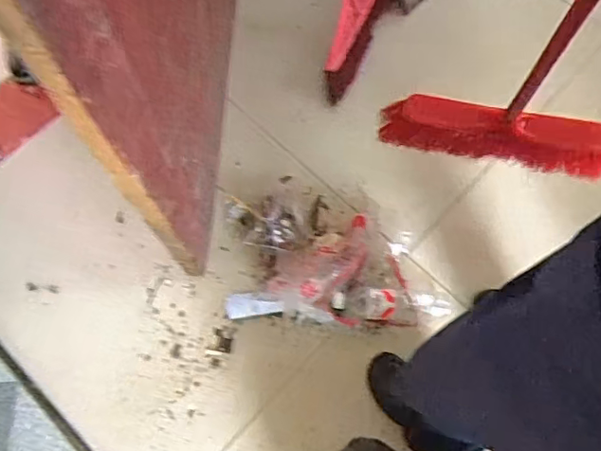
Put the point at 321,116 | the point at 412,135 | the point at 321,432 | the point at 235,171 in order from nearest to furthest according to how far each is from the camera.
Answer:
1. the point at 412,135
2. the point at 321,432
3. the point at 235,171
4. the point at 321,116

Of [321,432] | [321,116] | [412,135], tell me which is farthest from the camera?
[321,116]

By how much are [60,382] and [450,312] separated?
77.4cm

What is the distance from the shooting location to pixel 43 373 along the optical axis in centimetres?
108.1

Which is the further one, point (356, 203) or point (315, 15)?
point (315, 15)

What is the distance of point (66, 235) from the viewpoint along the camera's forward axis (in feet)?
3.798

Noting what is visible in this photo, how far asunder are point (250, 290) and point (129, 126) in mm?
570

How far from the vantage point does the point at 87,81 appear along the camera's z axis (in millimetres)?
511

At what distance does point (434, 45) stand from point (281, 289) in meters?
0.774

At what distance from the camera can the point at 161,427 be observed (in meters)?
1.053

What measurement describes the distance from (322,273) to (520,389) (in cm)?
61.6

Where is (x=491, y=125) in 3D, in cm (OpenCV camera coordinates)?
(30.5, -16.0, 88.7)

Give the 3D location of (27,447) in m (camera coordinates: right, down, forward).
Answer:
(-0.487, 0.396, 0.990)

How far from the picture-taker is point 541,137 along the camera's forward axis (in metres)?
0.873

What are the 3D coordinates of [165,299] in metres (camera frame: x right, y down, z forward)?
(-0.276, 0.152, 1.135)

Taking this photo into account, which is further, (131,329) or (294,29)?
(294,29)

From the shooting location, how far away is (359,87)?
1345 mm

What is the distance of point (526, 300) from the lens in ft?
1.795

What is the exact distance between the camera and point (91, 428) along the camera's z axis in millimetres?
1053

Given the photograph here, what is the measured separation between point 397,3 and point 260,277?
0.733 m

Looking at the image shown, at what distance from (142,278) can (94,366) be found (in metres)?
0.200

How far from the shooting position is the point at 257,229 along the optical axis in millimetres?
1076

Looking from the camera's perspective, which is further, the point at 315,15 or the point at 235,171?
the point at 315,15
